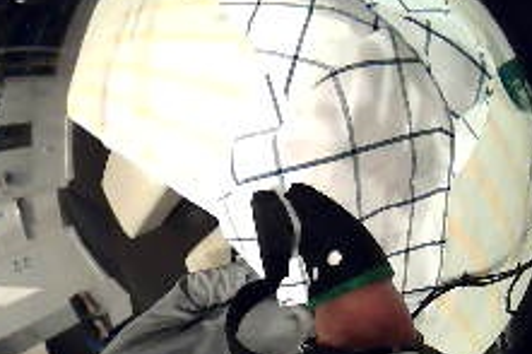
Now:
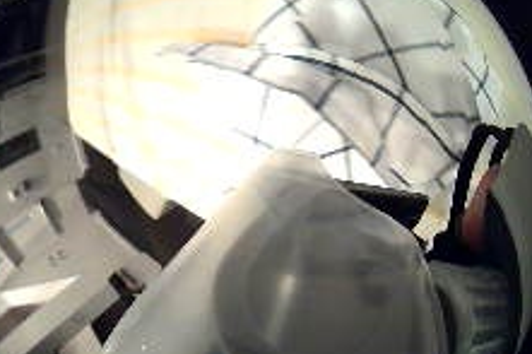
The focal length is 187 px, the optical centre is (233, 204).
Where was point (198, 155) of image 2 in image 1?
[206, 110]
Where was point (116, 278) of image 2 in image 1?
[79, 299]
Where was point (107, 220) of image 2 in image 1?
[80, 239]
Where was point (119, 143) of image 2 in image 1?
[111, 116]
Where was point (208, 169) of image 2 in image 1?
[215, 127]
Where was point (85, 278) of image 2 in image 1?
[46, 292]
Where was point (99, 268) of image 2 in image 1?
[63, 286]
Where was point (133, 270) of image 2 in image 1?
[98, 296]
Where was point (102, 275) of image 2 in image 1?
[64, 294]
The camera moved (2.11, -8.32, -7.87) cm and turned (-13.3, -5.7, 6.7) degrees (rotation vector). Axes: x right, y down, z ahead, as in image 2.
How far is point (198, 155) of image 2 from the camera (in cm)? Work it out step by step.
Same point in image 1: (206, 110)
Lens distortion: too large to triangulate
Depth by eye: about 25.7 cm
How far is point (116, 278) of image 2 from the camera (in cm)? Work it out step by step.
Same point in image 1: (79, 299)
Lens distortion: too large to triangulate
Depth by eye: about 266.7 cm
